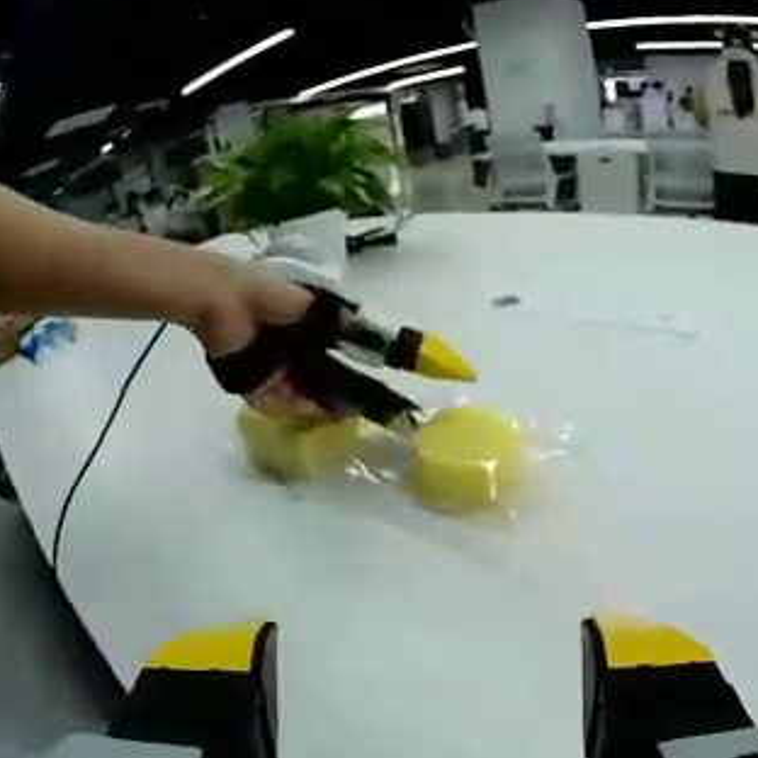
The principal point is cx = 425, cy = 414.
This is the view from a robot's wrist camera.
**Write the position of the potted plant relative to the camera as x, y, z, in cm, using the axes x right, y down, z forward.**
(-20.2, -39.9, 81.5)

